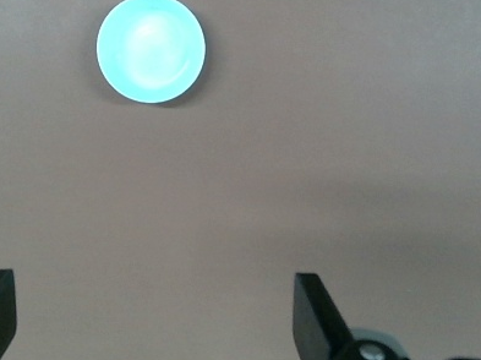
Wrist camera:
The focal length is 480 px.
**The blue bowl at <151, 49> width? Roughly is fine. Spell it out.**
One hundred twenty-five millimetres

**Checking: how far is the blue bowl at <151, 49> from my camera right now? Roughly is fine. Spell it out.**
Five hundred fifty-eight millimetres

